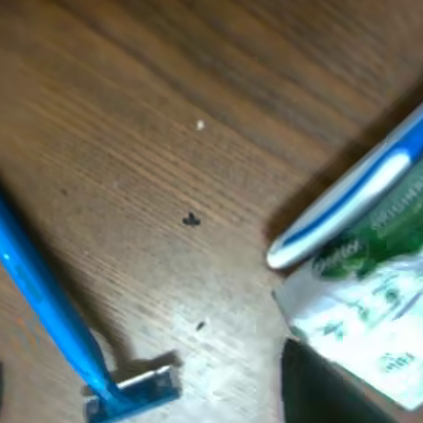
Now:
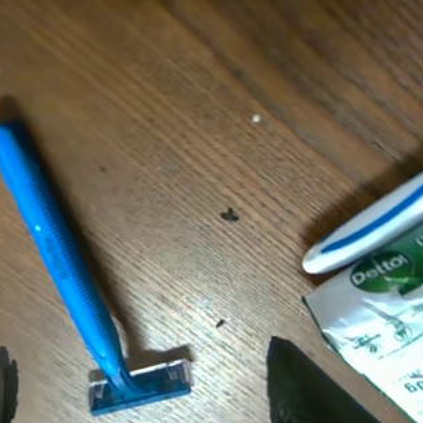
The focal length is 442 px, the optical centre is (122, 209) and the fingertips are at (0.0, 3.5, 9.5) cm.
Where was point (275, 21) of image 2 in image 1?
[201, 28]
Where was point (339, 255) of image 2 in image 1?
[300, 247]
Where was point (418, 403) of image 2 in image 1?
[394, 383]
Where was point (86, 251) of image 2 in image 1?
[59, 272]
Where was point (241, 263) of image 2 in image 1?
[210, 265]
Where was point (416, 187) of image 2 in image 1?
[365, 171]
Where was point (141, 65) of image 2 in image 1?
[82, 88]
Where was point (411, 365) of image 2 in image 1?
[380, 347]
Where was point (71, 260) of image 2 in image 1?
[43, 284]
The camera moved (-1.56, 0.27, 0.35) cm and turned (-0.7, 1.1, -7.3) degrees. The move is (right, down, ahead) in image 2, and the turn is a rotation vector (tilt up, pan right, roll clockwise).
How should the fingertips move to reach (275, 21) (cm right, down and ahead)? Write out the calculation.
In image 1: (201, 28)
Lens distortion: small
Corrected for the turn = (201, 28) rotated by (0.7, -1.1, 7.3) degrees = (215, 33)
Shift in x = 215 - 275 = -60 px
Pixels from centre = 215 - 122 = 93 px
Depth = (focal length × move right - pixels from centre × move ahead) / shift = (442 × (-1.56) - 93 × 0.35) / (-60) = (-689.52 - 32.55) / (-60) = -722.07 / (-60) = 12.0 cm
Right of the camera = (x - centre x) × depth / focal length = (275 - 122) × 12.0 / 442 = 4.2 cm
Down from the camera = (y - centre y) × depth / focal length = (21 - 209) × 12.0 / 442 = -5.1 cm
From the fingertips = (right, down, depth) - fingertips = (4.2, -5.1, 12.0) - (0.0, 3.5, 9.5) = (4.2, -8.6, 2.5) cm
Is that point where the fingertips would close? no
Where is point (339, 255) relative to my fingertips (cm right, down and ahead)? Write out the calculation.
In image 1: (300, 247)
Lens distortion: small
Corrected for the turn = (300, 247) rotated by (0.7, -1.1, 7.3) degrees = (284, 263)
Shift in x = 284 - 339 = -55 px
Pixels from centre = 284 - 122 = 162 px
Depth = (focal length × move right - pixels from centre × move ahead) / shift = (442 × (-1.56) - 162 × 0.35) / (-55) = (-689.52 - 56.7) / (-55) = -746.22 / (-55) = 13.6 cm
Right of the camera = (x - centre x) × depth / focal length = (339 - 122) × 13.6 / 442 = 6.7 cm
Down from the camera = (y - centre y) × depth / focal length = (255 - 209) × 13.6 / 442 = 1.4 cm
From the fingertips = (right, down, depth) - fingertips = (6.7, 1.4, 13.6) - (0.0, 3.5, 9.5) = (6.7, -2.1, 4.1) cm
Is that point where the fingertips would close? no
